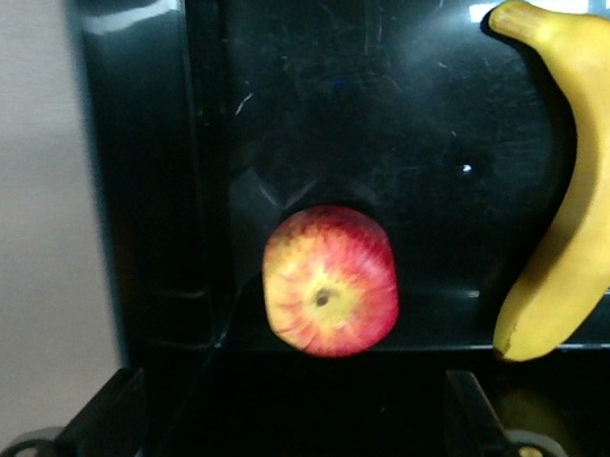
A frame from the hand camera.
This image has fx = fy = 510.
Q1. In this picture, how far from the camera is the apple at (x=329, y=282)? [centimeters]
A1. Approximately 23.0 cm.

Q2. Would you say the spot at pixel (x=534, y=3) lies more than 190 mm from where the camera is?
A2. Yes.

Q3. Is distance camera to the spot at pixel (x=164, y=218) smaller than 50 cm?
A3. Yes.

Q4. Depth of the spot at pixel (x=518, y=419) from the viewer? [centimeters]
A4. Approximately 25.5 cm.

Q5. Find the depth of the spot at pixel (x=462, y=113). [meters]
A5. Approximately 0.263 m.

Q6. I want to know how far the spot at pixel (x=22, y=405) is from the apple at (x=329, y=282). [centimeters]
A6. Approximately 25.0 cm.

